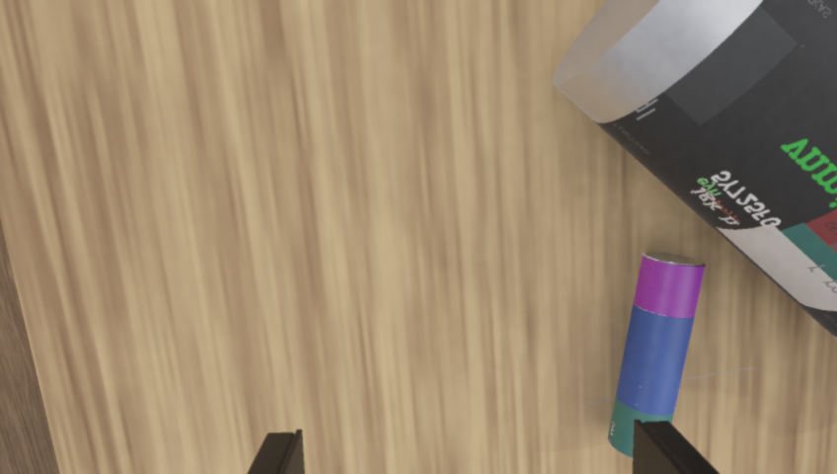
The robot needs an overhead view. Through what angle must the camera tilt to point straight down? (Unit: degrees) 11°
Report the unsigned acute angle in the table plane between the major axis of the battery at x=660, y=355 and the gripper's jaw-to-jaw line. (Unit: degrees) 83°
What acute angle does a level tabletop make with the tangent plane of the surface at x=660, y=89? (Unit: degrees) 47°
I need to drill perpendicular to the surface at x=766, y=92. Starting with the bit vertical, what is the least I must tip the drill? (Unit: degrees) 21°
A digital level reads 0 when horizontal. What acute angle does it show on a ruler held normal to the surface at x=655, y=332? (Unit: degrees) 57°
